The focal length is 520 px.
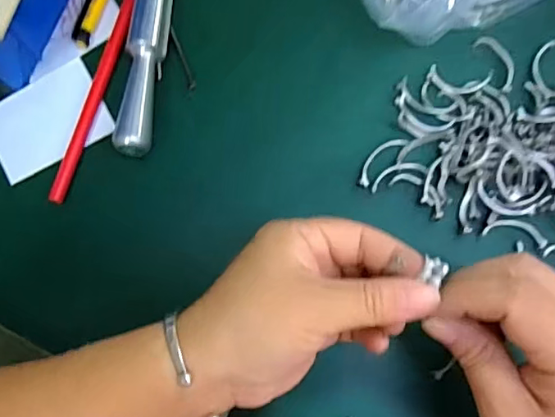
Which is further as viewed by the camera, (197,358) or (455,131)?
(455,131)

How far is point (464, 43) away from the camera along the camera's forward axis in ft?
1.123

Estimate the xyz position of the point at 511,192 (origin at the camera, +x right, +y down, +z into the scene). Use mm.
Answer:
(132, -7, 322)

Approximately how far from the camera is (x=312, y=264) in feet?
0.769

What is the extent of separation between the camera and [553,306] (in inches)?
8.58

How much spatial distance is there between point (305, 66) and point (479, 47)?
4.02 inches

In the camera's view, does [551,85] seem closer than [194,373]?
No

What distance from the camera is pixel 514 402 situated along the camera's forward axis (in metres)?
0.226

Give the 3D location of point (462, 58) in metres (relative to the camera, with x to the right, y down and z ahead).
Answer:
(0.106, -0.085, 0.340)

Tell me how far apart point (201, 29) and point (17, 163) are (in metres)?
0.142

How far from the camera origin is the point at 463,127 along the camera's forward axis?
0.328 metres

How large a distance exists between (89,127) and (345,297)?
19.8cm

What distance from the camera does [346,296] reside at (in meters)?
0.222

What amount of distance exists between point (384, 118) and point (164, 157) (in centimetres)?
13.5

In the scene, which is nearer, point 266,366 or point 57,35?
point 266,366

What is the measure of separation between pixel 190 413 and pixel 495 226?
0.205 metres

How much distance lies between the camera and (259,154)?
0.331 metres

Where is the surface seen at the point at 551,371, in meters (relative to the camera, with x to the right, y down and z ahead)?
(0.109, 0.066, 0.216)

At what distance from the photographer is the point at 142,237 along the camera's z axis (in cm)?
32.8

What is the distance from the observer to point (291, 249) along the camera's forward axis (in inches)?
9.23

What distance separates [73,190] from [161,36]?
10.7 centimetres
